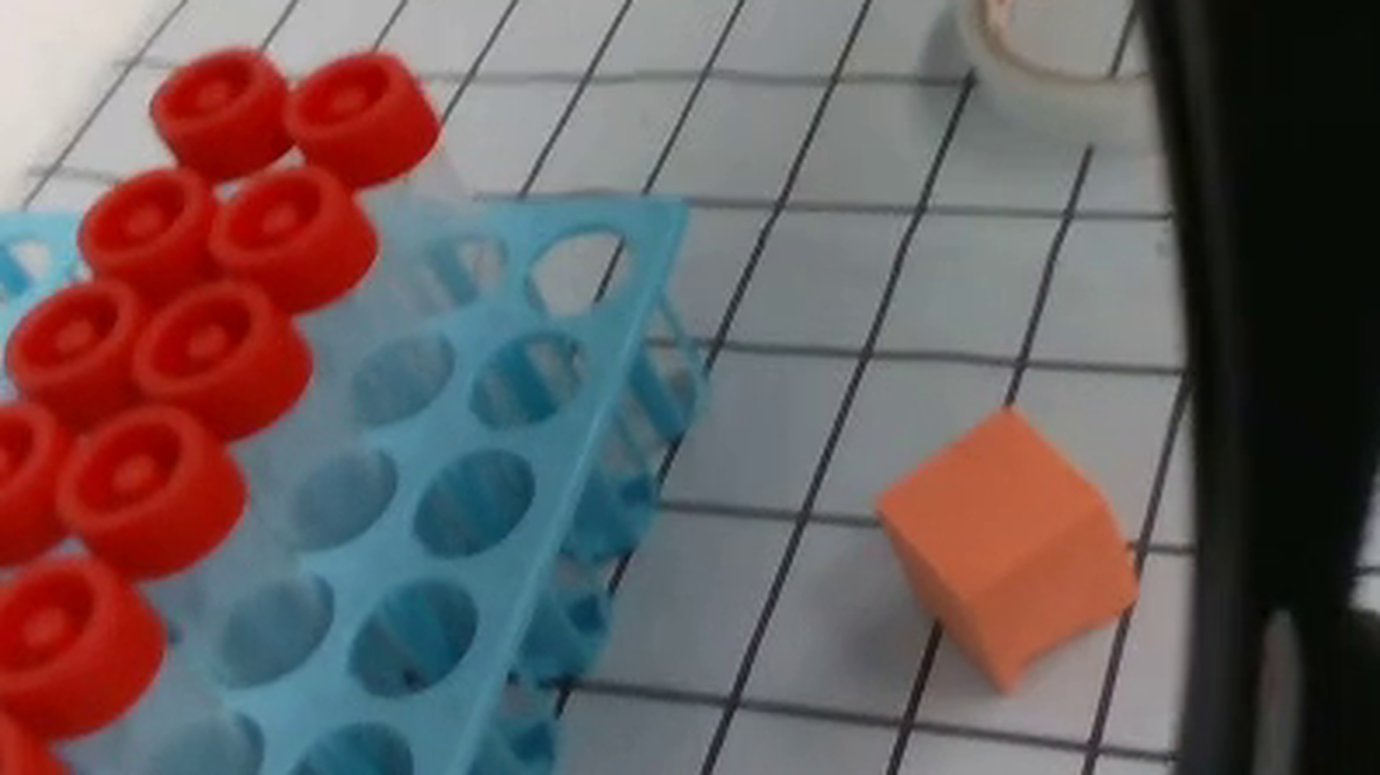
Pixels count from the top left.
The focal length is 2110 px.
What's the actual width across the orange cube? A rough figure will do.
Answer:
4 cm
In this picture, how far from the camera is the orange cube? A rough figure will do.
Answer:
41 cm
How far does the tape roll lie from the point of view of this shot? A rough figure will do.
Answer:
54 cm
